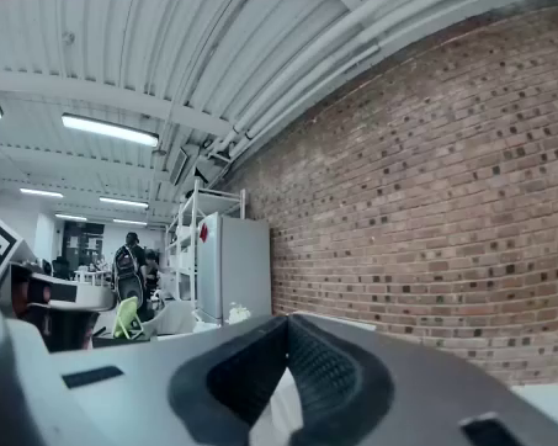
What distance separates the surface at (328, 208) from the camera? Answer in a sentence.
The photo places the surface at (328, 208) at a depth of 138cm.
How far does the surface at (317, 292) lie from the point of view of this shot? Answer in a sentence.
From where the picture was taken, the surface at (317, 292) is about 137cm away.
What's the camera's distance to the surface at (352, 232)? Tell me briefly.
The camera is separated from the surface at (352, 232) by 120cm.
If I'm looking through this camera, how far away is the surface at (197, 212)? Tell me briefly.
The surface at (197, 212) sits 195cm from the camera.
